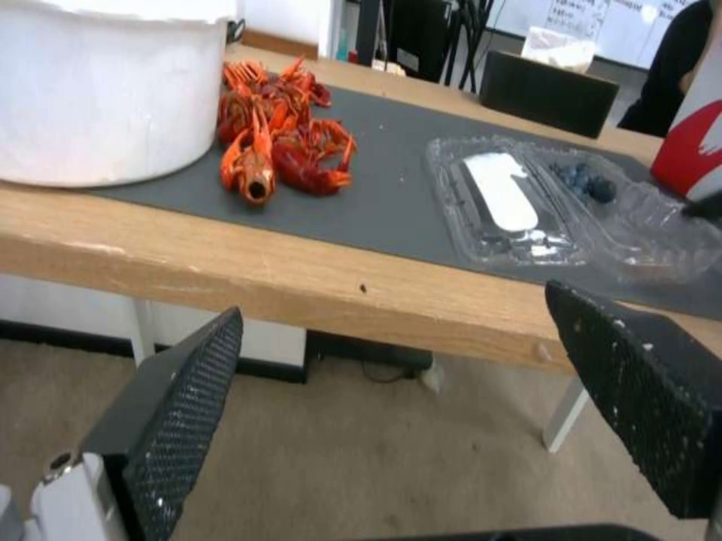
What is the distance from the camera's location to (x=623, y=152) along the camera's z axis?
2.161 feet

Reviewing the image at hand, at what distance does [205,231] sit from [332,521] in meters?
0.827

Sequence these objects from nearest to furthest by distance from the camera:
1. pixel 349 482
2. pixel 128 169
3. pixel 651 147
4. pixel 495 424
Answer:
pixel 128 169 < pixel 651 147 < pixel 349 482 < pixel 495 424

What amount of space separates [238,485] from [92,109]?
0.868m

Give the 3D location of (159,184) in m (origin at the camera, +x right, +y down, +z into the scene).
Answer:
(-0.150, -0.049, 0.268)

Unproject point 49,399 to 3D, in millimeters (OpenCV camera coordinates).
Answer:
(-863, 263, 995)

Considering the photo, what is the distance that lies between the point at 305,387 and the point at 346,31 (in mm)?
801

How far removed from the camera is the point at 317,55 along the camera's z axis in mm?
756

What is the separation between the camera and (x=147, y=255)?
0.213 meters

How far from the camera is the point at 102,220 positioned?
228mm

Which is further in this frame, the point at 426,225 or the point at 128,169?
the point at 426,225

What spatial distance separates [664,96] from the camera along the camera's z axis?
1.537 meters

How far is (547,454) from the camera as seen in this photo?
1173 millimetres

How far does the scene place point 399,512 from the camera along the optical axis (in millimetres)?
957

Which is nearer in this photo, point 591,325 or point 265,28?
point 591,325

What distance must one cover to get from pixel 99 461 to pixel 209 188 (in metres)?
0.236

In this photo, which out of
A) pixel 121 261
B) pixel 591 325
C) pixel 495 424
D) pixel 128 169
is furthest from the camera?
pixel 495 424

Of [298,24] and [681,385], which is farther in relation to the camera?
[298,24]

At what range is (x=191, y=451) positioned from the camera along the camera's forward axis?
0.085 m

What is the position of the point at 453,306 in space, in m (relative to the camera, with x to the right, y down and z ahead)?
(0.058, 0.016, 0.233)

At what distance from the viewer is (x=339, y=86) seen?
616 millimetres

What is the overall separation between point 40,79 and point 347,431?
3.286 ft

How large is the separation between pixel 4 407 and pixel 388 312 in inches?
48.83
